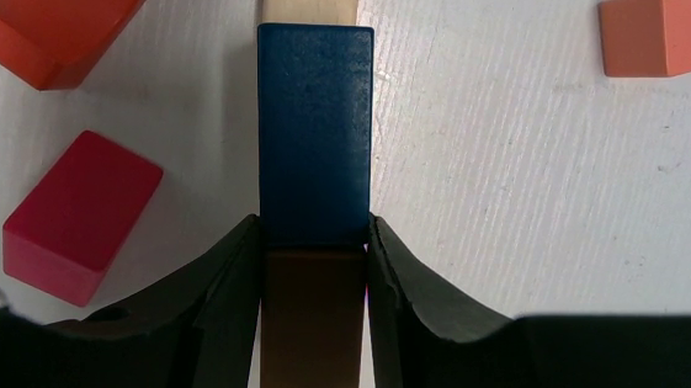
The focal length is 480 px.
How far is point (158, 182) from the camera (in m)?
0.165
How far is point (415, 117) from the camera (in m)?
0.182
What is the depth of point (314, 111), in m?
0.126
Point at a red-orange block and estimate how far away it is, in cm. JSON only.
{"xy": [669, 32], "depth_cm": 16.2}
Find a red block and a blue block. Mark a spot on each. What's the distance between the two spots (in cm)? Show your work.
Red block: pixel (63, 235), depth ≈ 14.0 cm
Blue block: pixel (315, 67), depth ≈ 12.4 cm
Offset in the image plane ≈ 8.8 cm
Depth offset = 14.0 - 12.4 = 1.6 cm
Distance = √(offset in the image plane² + depth offset²) = √(8.8² + 1.6²) = 8.9 cm
